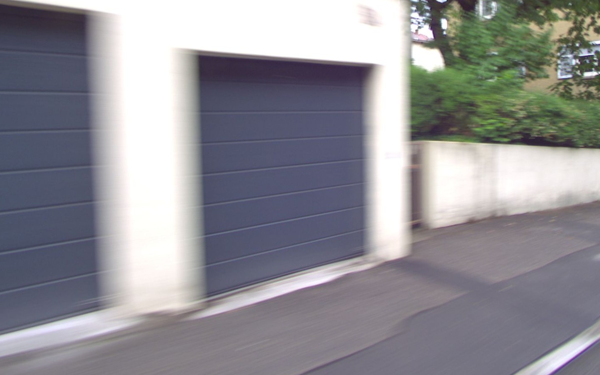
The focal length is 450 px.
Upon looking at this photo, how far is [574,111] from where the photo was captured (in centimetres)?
914

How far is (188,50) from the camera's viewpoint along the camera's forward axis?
404 centimetres

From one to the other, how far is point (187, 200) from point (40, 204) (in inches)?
45.4

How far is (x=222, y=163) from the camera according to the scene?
435cm

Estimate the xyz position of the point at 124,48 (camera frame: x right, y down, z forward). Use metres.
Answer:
(-1.37, -1.05, 3.53)

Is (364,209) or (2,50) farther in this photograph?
(364,209)

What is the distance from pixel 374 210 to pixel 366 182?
1.12 ft

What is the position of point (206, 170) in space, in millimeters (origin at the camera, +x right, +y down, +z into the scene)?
(-871, -161, 4286)

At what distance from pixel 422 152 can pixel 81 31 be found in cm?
511

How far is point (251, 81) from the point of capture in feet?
14.7

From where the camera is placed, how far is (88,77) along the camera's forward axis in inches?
139

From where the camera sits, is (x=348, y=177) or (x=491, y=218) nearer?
(x=348, y=177)

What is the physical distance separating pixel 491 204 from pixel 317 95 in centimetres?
476

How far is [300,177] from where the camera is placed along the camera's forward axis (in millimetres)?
4877

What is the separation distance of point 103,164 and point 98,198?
0.88ft

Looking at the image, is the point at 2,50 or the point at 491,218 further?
the point at 491,218

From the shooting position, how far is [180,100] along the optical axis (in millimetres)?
3846

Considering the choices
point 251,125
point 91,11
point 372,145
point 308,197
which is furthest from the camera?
point 372,145

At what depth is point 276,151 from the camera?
4.68 meters

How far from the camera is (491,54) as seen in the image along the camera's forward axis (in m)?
8.73

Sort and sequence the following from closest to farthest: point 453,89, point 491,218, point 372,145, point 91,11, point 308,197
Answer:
point 91,11, point 308,197, point 372,145, point 491,218, point 453,89

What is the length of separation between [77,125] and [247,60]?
1.64m

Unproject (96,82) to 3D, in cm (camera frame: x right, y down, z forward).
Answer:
(-160, -80, 360)
